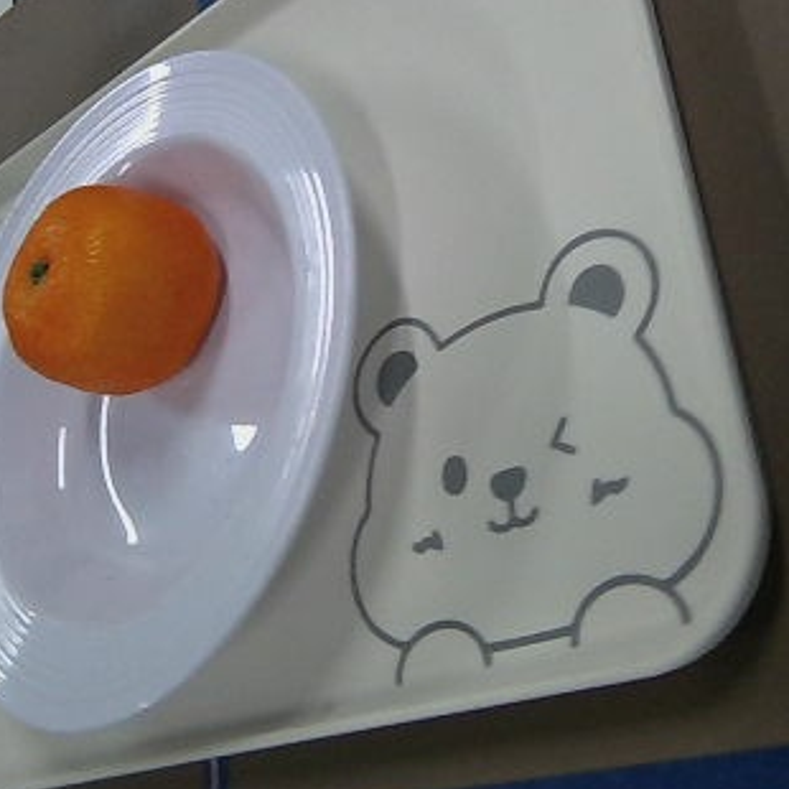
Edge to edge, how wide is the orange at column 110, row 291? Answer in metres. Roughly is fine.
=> 0.07
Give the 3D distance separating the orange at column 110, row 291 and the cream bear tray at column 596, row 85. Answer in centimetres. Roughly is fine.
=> 17
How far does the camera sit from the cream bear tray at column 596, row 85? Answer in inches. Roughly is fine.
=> 13
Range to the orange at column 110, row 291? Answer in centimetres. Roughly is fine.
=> 38
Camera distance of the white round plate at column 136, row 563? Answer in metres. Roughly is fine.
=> 0.40
